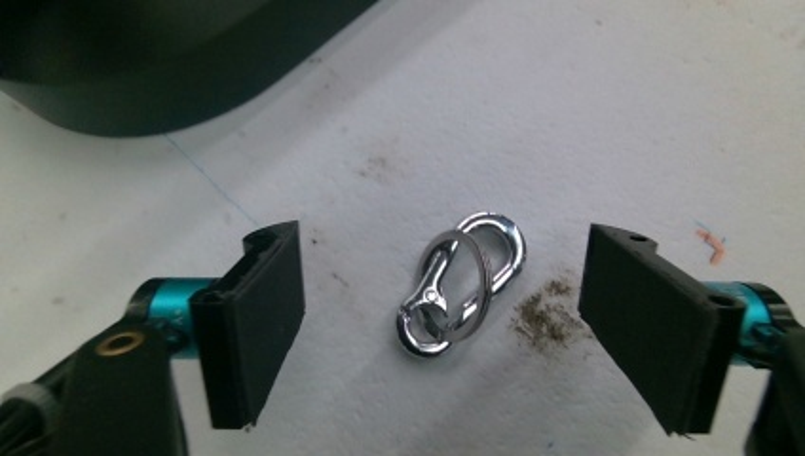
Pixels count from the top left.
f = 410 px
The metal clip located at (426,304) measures 2.4 centimetres across.
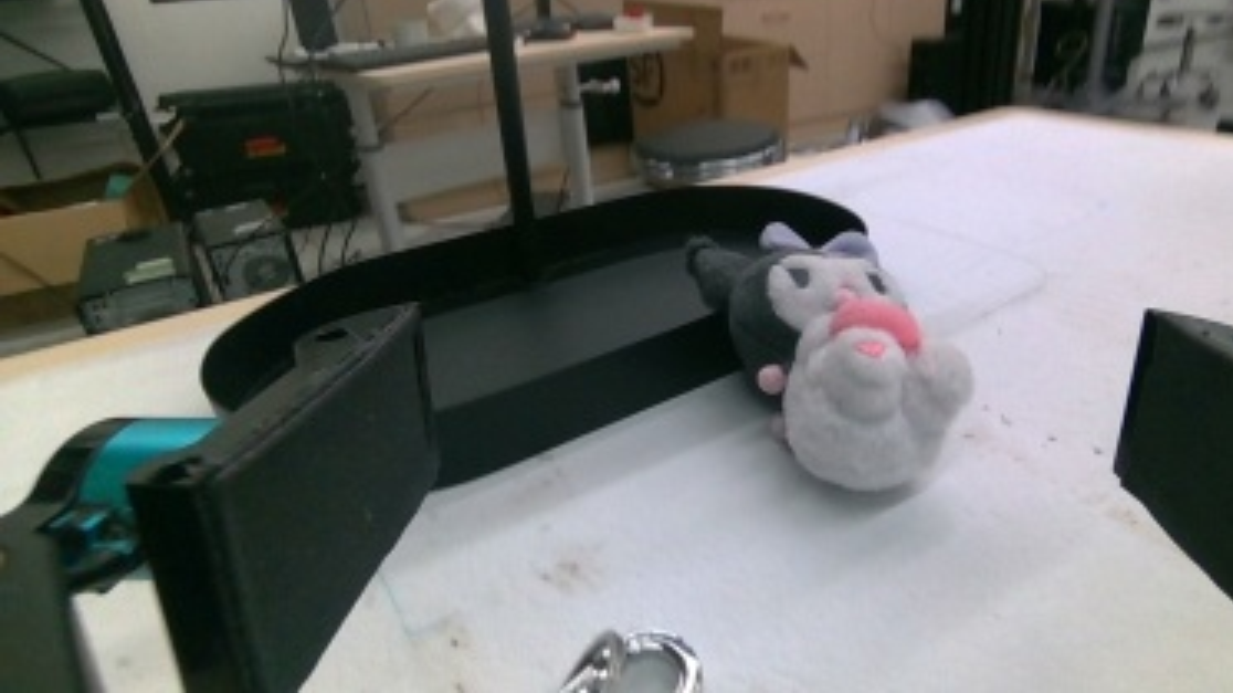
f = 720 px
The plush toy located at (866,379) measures 5.4 centimetres across.
